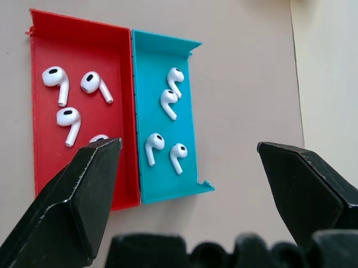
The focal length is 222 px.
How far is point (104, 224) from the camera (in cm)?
8.1
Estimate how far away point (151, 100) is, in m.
0.22
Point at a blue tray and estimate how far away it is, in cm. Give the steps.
Location: (162, 117)
Opposite edges: (167, 35), (177, 197)
Apparent size = √((177 − 167)² + (197 − 35)²) = 162 px
Actual size ≈ 15.0 cm
Distance from the camera = focal length × actual size / apparent size = 222 × 15.0 / 162 = 20.6 cm
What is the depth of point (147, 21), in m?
0.23
